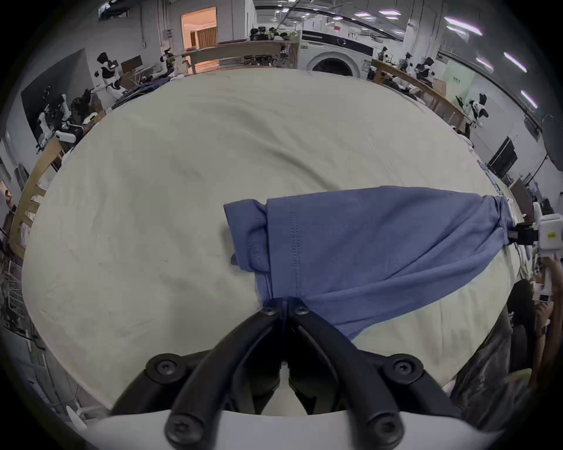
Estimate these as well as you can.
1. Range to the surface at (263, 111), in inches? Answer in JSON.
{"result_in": 9.5}
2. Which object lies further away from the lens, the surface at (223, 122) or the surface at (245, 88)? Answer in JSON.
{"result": "surface at (245, 88)"}
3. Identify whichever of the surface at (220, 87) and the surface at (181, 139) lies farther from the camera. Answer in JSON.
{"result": "surface at (220, 87)"}
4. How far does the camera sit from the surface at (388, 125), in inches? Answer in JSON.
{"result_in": 10.8}
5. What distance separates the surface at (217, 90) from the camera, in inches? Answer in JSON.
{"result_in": 12.4}
